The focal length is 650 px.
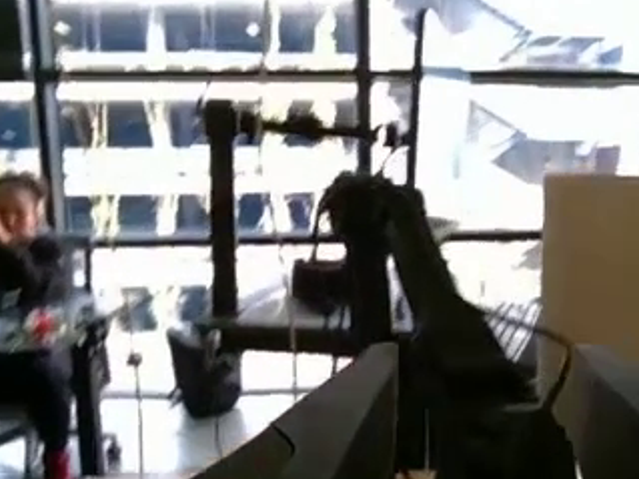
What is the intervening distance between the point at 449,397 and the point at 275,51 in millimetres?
2976

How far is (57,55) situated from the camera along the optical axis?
324.4 cm

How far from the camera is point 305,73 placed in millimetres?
3265

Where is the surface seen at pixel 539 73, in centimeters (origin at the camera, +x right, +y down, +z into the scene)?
(114.1, -86.0, 325.6)

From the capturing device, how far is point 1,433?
269.5 cm

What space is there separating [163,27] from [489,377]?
9.996ft

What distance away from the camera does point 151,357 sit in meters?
3.412

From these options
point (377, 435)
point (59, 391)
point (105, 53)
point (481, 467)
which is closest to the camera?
point (377, 435)

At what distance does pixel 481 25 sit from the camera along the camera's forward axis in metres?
3.237

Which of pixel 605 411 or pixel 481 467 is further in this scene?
pixel 481 467

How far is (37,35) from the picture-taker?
125.12 inches

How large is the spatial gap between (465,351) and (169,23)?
118.80 inches

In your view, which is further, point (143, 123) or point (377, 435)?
point (143, 123)

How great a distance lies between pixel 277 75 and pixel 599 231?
9.568 ft

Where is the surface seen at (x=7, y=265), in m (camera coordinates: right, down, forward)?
(-1.055, 0.092, 2.361)

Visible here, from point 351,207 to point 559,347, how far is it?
0.866ft

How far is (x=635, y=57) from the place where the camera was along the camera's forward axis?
3.209 meters

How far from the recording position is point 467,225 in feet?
11.084

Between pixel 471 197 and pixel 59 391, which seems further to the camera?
pixel 471 197

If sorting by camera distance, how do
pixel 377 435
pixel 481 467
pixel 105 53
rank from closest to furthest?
pixel 377 435
pixel 481 467
pixel 105 53

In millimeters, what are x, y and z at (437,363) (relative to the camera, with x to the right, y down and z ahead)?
(96, 100, 511)

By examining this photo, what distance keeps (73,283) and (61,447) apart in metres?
0.627

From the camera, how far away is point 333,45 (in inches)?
127.99
